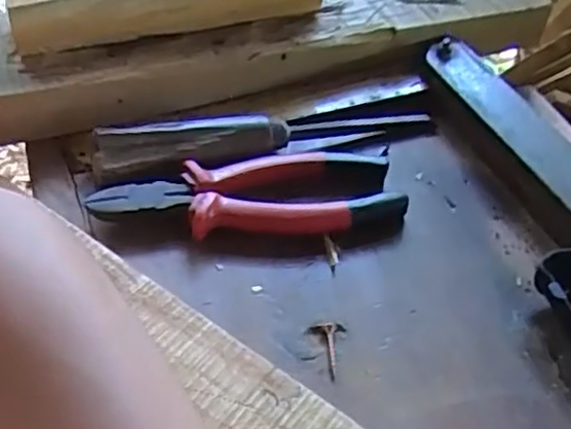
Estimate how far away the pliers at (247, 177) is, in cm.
41.2
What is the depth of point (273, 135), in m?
0.429
